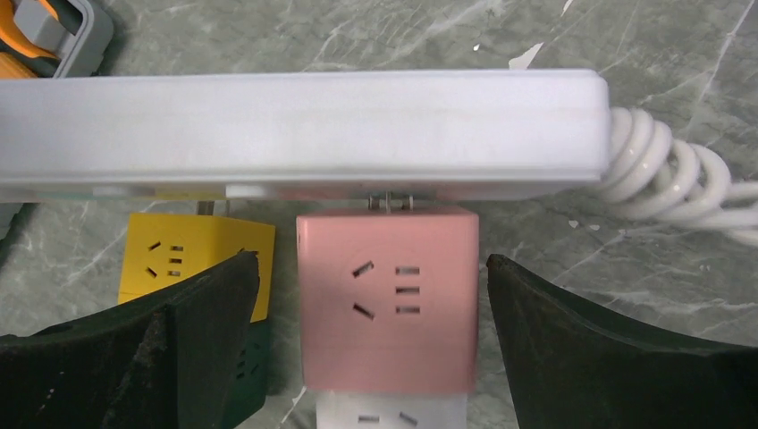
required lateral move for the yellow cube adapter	Left.
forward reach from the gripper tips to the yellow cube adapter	32 millimeters.
